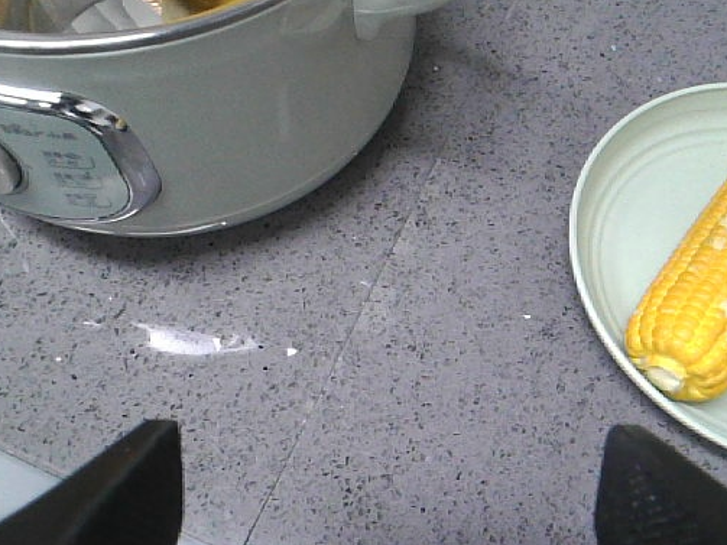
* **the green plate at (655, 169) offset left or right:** right: 0.129 m
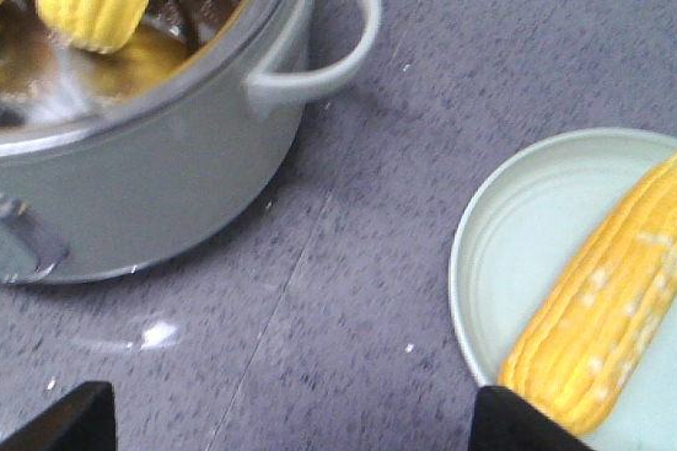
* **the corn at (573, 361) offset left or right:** right: 0.117 m
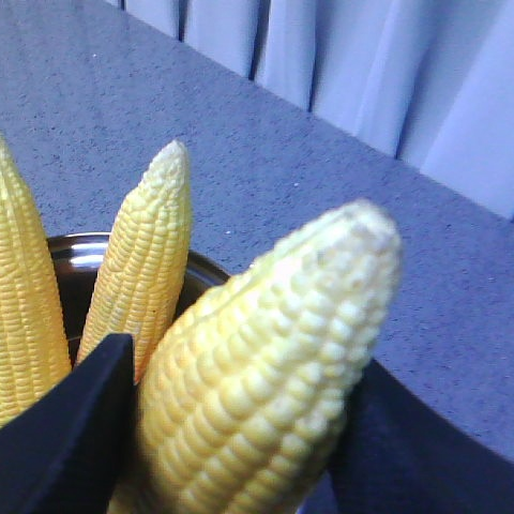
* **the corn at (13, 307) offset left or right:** left: 0.116 m
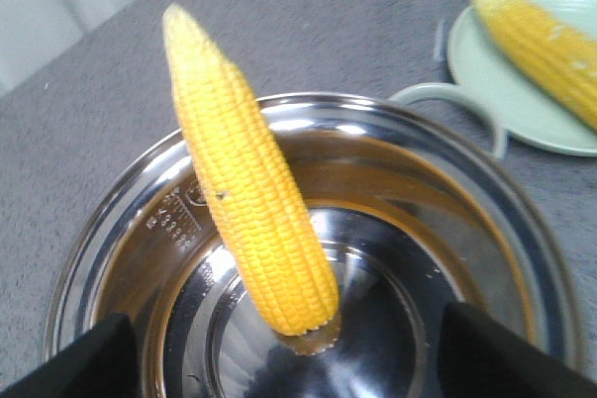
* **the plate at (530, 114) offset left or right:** right: 0.200 m
